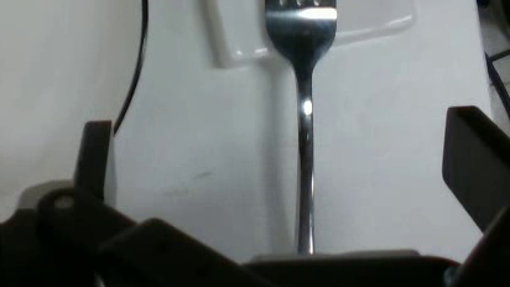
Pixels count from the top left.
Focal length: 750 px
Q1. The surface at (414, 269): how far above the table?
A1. Its height is 18.7 centimetres.

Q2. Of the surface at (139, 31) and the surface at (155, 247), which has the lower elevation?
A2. The surface at (139, 31) is lower.

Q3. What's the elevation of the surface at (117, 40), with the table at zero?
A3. It's 1.9 centimetres up.

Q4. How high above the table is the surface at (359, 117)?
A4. It's 0.0 centimetres up.

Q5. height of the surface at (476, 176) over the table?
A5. Its height is 13.8 centimetres.

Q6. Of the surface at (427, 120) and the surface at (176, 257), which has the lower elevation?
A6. The surface at (427, 120) is lower.

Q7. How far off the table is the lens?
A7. It's 29.9 centimetres up.

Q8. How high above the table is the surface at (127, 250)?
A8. Its height is 18.6 centimetres.

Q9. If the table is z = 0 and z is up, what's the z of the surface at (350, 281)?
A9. It's 18.8 centimetres up.

